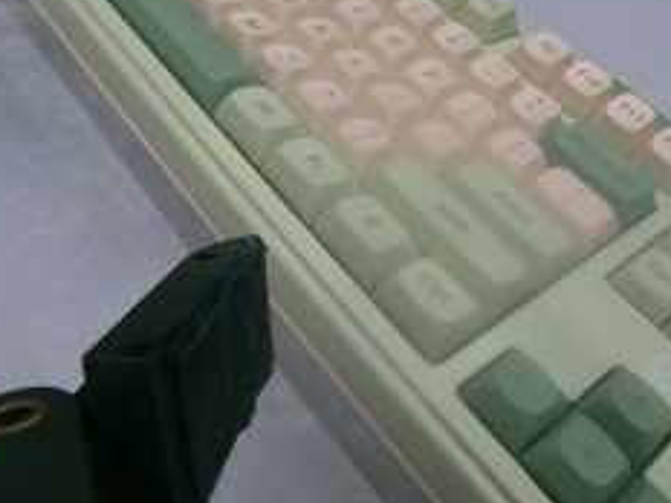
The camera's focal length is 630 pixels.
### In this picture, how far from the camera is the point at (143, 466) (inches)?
About 2.8in

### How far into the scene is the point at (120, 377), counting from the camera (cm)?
About 6.9cm

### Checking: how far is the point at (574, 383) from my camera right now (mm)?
About 138mm

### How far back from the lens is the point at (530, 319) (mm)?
About 148mm

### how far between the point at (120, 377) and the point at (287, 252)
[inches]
About 3.4in

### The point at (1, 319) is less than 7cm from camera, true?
Nope

